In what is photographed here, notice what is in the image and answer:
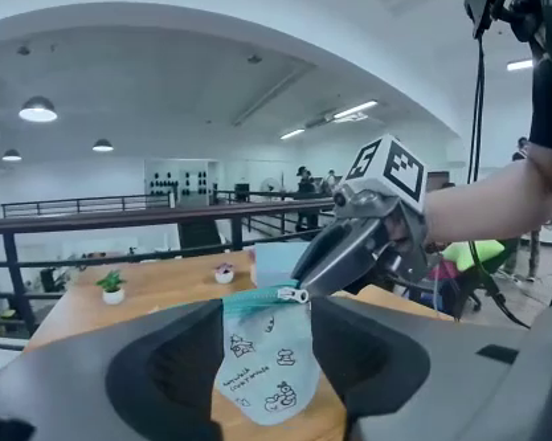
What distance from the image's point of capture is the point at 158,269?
0.742 metres

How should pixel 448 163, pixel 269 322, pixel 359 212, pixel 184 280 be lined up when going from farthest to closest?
pixel 448 163 → pixel 184 280 → pixel 359 212 → pixel 269 322

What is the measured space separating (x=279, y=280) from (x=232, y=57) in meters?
3.659

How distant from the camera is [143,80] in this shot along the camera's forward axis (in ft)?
9.266

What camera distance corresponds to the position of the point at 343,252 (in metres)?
0.180

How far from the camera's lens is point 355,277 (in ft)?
0.597

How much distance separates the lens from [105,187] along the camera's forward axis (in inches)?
176.13

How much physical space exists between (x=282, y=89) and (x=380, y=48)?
274.6 cm

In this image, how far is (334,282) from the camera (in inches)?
7.06

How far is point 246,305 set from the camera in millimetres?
166

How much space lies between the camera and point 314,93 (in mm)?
4056

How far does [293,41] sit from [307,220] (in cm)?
208.1

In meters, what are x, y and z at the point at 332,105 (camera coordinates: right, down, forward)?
(1.517, -2.960, 4.629)

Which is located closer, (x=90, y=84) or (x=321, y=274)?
(x=321, y=274)

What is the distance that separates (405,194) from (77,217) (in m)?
1.161

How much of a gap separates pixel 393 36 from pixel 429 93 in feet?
3.243

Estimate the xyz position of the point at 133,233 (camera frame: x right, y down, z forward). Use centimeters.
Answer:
(-411.4, 45.2, 501.0)

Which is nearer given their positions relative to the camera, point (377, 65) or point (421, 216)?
point (421, 216)

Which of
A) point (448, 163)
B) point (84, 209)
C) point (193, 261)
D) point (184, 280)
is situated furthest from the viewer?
point (84, 209)

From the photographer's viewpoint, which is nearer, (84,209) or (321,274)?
(321,274)

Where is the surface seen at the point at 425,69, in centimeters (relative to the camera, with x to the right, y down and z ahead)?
(216.2, -206.1, 201.5)

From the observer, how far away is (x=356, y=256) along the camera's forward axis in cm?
17.9

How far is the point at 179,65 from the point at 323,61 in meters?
2.883
